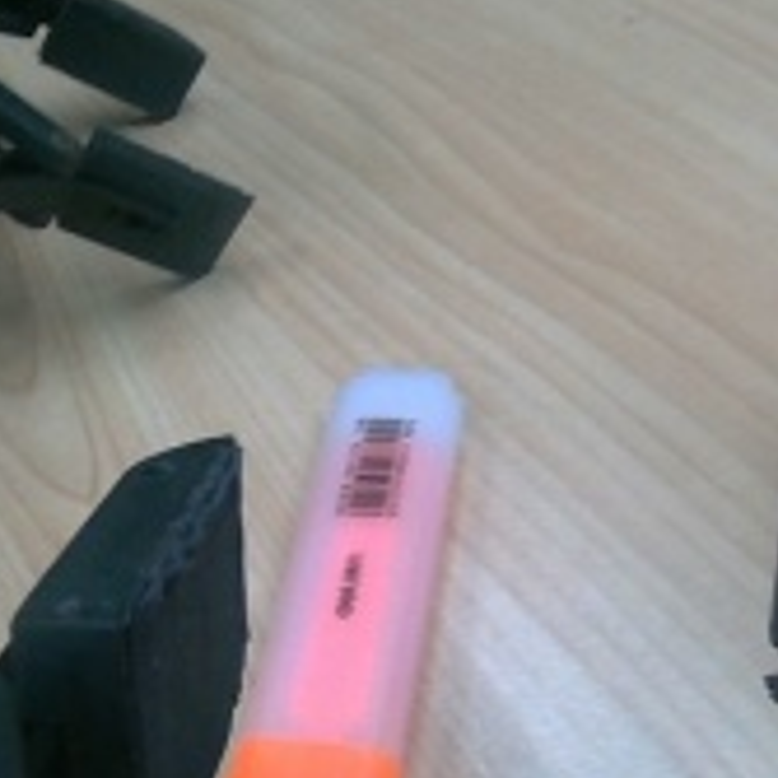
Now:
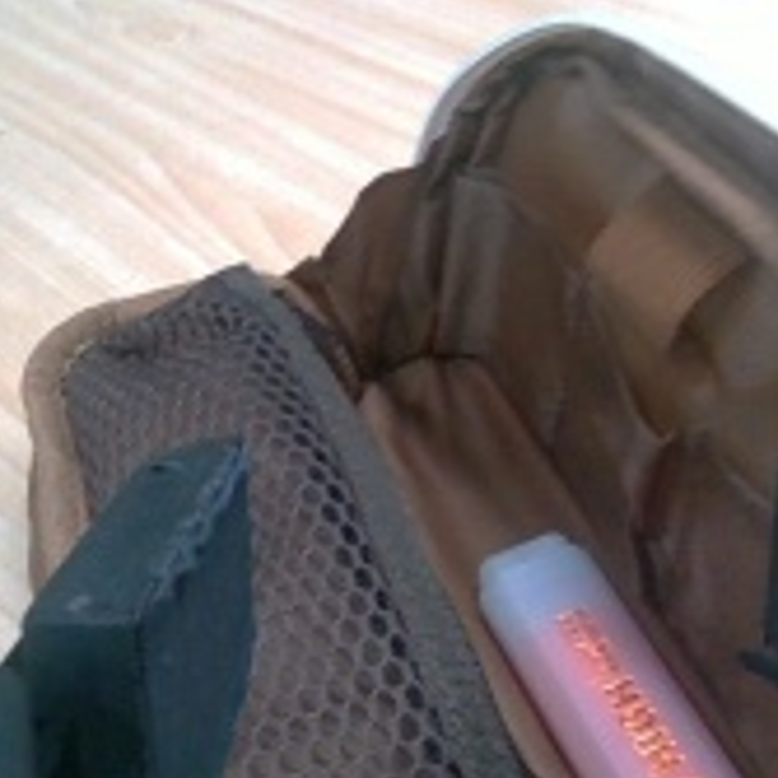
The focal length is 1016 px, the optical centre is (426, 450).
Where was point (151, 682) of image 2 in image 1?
on the gripper
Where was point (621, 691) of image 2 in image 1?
out of view
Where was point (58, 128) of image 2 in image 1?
[700, 18]
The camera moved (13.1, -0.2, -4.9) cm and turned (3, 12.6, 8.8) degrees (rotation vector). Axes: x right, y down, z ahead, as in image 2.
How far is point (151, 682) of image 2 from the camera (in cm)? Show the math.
In image 1: it moves with the camera, so can't triangulate
Depth ≈ 6.9 cm
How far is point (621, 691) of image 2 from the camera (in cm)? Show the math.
In image 1: out of view, so can't triangulate
Depth ≈ 18.7 cm
